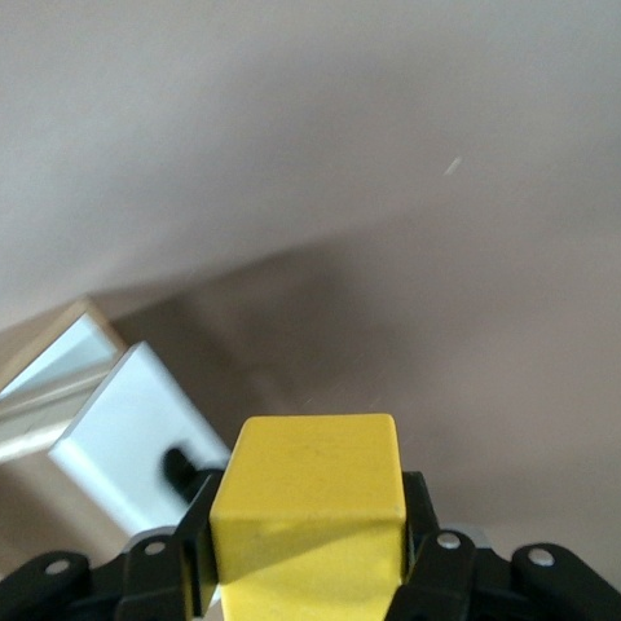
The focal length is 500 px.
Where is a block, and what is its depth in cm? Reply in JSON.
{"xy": [309, 507], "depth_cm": 12.7}
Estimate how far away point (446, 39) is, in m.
0.293
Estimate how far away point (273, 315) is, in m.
0.418
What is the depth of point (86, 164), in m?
0.369
